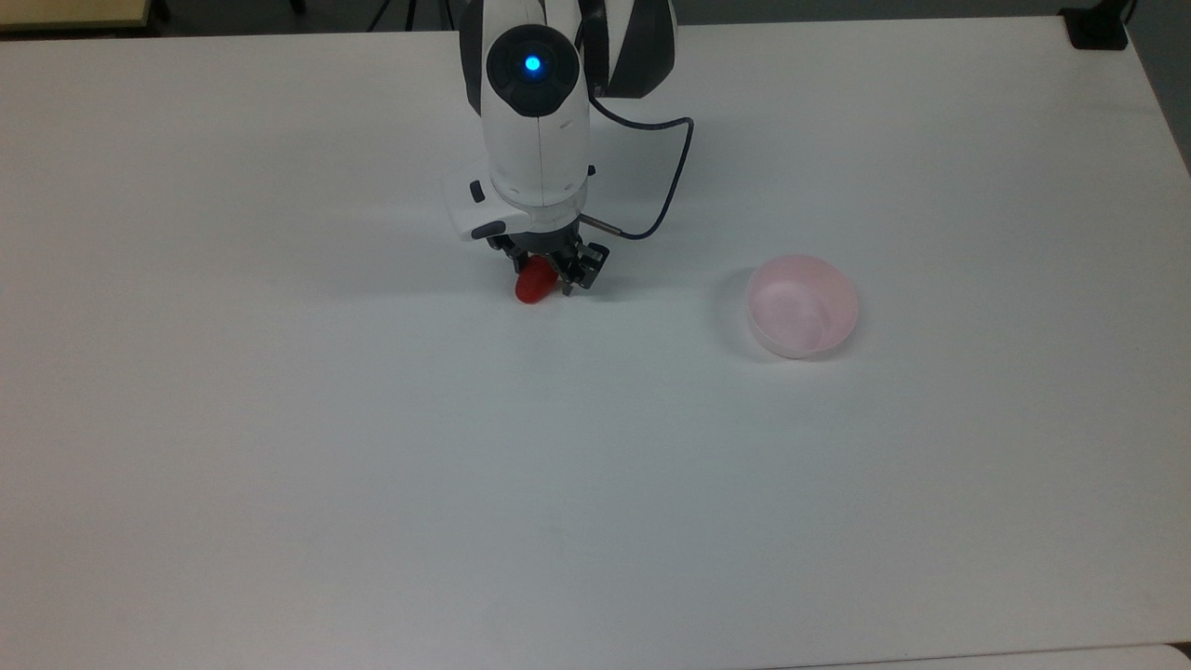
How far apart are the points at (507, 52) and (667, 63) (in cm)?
15.7
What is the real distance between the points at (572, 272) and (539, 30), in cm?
31.3
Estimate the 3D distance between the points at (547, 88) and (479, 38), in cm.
10.2
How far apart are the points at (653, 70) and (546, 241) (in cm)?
18.8
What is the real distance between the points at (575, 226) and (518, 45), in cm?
21.9
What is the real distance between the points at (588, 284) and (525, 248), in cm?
9.6
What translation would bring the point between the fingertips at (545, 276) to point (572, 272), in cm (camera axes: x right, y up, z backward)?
3.2, 0.1, 5.2
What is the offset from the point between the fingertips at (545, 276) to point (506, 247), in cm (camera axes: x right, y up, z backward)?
-4.0, 2.9, 4.0
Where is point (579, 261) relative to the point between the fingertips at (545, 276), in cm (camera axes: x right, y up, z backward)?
3.9, 1.3, 5.2
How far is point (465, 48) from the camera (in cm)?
67.5
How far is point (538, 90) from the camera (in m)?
0.604
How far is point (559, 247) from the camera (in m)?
0.805
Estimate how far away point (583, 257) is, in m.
0.842
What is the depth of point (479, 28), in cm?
66.8
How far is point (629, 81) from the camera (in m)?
0.698
